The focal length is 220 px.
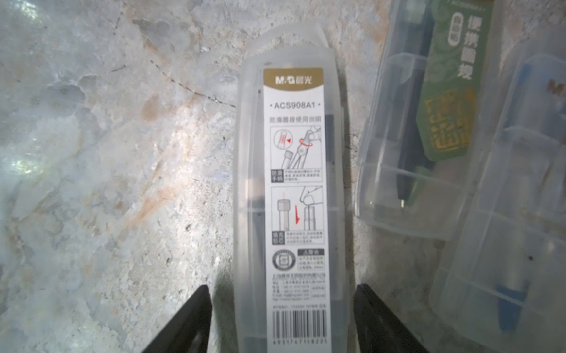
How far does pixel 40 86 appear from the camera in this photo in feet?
0.352

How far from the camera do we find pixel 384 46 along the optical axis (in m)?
0.113

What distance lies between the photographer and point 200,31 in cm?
11.1

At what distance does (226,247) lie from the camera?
0.345 ft

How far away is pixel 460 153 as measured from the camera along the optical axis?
0.096 metres

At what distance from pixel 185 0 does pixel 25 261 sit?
0.471ft

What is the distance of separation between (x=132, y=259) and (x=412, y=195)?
0.446ft

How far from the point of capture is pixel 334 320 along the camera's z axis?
8.9 centimetres

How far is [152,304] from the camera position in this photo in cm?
10.3

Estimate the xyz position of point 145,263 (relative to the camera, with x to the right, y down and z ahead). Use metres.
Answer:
(-0.066, 0.039, 0.104)

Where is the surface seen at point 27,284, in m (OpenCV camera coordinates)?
(-0.122, 0.048, 0.102)

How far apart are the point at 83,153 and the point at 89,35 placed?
0.188 feet

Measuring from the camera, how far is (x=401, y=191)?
10.5 cm

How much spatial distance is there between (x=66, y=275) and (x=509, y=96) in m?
0.228

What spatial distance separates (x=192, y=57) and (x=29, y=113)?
8.6 cm

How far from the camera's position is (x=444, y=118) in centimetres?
9.6

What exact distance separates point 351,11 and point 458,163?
88 millimetres

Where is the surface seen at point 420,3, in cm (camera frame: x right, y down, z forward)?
(6.5, -7.7, 10.5)
